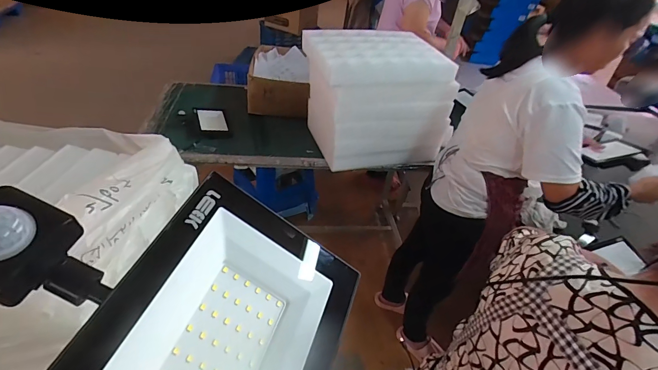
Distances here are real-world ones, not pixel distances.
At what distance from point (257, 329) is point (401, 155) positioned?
1.183 meters

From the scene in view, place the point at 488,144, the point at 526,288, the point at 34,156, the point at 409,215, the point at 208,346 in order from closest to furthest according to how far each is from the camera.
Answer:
1. the point at 208,346
2. the point at 526,288
3. the point at 34,156
4. the point at 488,144
5. the point at 409,215

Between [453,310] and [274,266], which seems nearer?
[274,266]

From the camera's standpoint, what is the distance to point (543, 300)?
1.811 ft

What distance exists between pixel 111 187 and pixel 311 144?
843 mm

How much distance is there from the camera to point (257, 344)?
0.703ft

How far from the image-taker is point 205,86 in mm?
1700

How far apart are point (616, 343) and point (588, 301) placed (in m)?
0.057

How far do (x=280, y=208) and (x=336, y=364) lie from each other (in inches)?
32.48

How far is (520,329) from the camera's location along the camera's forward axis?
56.3 cm

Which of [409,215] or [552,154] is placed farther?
[409,215]

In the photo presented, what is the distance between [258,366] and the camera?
209mm

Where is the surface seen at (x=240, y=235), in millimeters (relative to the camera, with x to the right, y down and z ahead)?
(-58, 33, 231)

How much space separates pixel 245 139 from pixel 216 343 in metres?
1.224

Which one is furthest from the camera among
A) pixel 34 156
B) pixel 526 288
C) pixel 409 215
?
pixel 409 215

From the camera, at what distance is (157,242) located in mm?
197

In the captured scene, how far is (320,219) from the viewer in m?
2.187

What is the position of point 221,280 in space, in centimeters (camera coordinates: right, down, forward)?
(-6.6, 5.9, 21.9)

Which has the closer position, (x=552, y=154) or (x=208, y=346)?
(x=208, y=346)

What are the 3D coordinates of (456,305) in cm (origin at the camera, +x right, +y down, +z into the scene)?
(47.1, 44.4, 131.4)

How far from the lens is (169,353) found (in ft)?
0.610

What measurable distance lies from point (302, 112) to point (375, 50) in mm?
446

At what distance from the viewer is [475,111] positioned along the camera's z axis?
1062 millimetres
